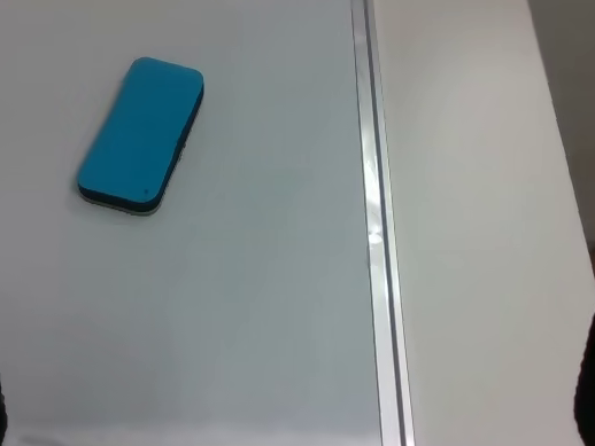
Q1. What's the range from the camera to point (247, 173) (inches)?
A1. Somewhere near 17.8 inches.

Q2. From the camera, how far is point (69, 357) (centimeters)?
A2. Somewhere near 36.9 centimeters.

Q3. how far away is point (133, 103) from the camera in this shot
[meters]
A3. 0.449 meters or so.

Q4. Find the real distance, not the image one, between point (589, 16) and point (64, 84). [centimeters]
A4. About 71.6 centimeters, straight-line.

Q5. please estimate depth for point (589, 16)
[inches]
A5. It's 36.1 inches away.

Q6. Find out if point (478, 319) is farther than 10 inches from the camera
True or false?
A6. true

